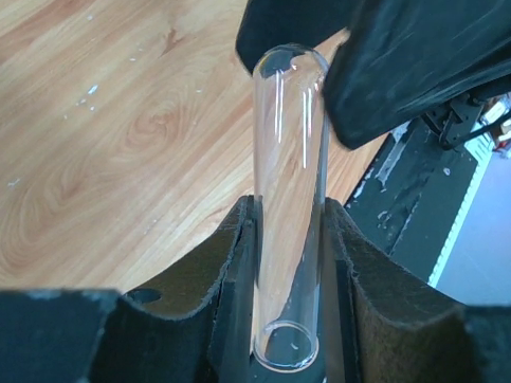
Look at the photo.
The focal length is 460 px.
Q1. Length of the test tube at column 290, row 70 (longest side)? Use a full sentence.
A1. The longest measurement of the test tube at column 290, row 70 is around 91 millimeters.

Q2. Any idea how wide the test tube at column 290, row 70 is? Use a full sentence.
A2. The width of the test tube at column 290, row 70 is 18 millimeters.

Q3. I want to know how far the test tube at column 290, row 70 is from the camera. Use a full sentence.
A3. From the lens, the test tube at column 290, row 70 is about 116 millimeters away.

